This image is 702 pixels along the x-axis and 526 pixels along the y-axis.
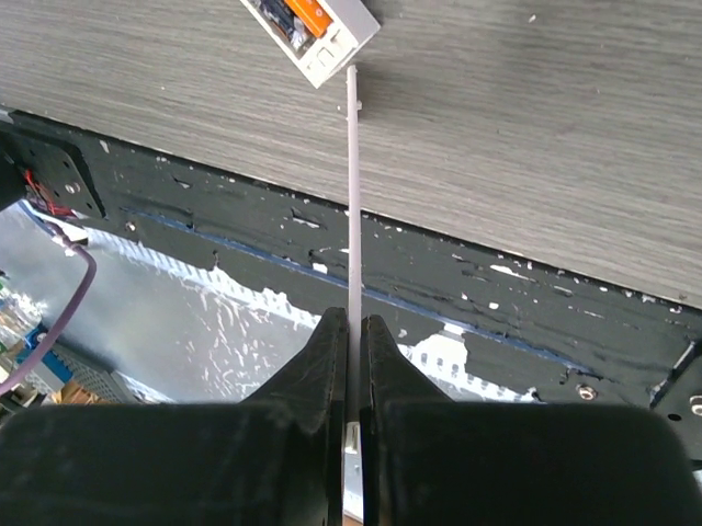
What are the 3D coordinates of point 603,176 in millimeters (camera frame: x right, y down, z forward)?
(99, -34, 182)

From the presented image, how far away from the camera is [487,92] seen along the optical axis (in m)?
0.183

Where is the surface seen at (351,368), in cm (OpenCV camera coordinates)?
(0.0, 2.2, 9.9)

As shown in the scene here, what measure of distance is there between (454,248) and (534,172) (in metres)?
0.062

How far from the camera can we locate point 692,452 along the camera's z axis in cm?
24.8

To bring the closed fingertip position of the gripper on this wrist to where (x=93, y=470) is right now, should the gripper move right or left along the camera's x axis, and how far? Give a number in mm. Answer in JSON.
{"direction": "left", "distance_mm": 19}

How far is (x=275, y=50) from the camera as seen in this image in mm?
217

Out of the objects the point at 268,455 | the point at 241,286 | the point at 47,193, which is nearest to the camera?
the point at 268,455

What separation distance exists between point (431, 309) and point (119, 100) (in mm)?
232

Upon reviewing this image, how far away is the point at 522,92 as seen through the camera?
17.6 centimetres

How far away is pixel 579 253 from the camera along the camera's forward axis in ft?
0.688

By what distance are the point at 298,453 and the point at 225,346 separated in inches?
17.46

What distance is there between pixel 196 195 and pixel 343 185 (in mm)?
124

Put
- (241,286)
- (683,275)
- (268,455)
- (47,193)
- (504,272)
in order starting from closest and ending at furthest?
1. (268,455)
2. (683,275)
3. (504,272)
4. (241,286)
5. (47,193)

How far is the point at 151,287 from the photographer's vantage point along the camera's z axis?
0.459 meters

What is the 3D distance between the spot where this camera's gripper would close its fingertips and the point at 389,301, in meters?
0.149

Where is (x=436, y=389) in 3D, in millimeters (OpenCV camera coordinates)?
(16, 23, 87)

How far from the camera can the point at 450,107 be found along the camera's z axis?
0.194 metres

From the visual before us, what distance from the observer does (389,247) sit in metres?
0.266

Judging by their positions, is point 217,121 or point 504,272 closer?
point 504,272

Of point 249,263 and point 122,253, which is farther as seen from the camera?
point 122,253

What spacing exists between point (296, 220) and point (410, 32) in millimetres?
138

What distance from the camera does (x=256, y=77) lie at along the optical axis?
0.234 m

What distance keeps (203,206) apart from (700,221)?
283mm

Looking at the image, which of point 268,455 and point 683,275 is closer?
point 268,455

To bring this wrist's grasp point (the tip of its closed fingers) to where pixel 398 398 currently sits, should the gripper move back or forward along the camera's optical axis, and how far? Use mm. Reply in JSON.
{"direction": "back", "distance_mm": 71}

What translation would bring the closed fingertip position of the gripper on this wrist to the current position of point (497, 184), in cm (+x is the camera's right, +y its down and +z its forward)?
(6.3, -5.2, 5.8)
